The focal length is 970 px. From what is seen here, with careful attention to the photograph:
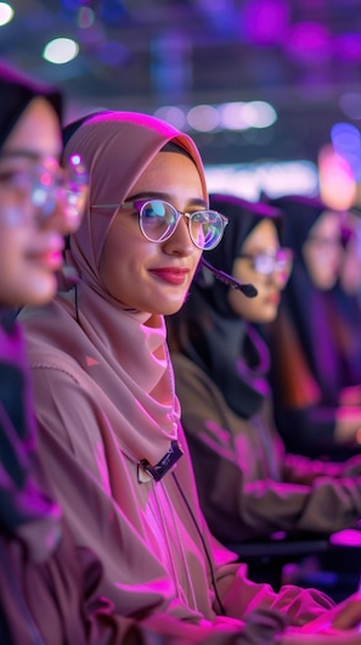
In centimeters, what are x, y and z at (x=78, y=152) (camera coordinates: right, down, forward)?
(-17, -28, 160)

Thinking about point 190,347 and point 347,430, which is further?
point 347,430

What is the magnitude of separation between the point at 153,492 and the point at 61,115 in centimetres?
66

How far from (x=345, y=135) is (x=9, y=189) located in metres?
12.2

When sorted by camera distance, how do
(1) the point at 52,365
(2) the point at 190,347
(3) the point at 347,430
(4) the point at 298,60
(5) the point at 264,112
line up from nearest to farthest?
(1) the point at 52,365 < (2) the point at 190,347 < (3) the point at 347,430 < (4) the point at 298,60 < (5) the point at 264,112

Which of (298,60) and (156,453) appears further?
(298,60)

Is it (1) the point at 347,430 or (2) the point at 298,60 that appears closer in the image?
(1) the point at 347,430

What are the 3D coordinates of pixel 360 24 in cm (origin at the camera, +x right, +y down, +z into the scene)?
(135, -223, 736)

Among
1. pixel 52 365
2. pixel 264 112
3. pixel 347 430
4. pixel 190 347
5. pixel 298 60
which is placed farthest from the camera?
pixel 264 112

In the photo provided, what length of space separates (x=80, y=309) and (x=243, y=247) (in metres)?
1.15

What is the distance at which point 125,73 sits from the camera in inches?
393

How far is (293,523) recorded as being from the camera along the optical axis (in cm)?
232

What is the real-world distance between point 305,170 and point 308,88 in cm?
299

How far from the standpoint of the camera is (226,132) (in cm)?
1221

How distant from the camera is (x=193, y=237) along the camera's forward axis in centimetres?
154

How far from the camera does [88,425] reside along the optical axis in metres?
1.33

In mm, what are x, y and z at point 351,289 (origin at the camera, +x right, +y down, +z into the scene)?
(739, -144, 4206)

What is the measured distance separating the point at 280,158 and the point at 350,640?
12.7m

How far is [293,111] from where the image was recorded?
1164 cm

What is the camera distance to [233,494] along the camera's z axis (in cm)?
222

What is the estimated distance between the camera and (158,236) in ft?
4.93

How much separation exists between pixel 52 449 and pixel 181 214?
445 mm

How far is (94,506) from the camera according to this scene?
50.3 inches
